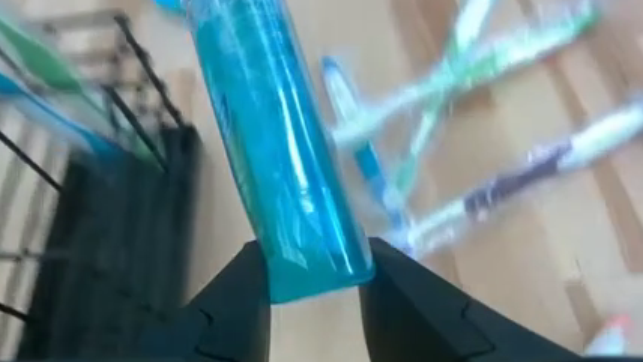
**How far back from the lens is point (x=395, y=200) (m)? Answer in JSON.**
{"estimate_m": 0.254}

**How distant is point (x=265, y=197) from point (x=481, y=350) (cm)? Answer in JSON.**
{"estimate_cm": 4.9}

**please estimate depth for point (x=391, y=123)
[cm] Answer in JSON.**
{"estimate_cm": 28.0}

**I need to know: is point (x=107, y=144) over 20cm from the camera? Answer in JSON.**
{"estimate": true}

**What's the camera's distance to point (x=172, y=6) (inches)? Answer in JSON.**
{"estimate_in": 13.5}

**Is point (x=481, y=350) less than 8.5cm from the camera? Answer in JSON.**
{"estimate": true}

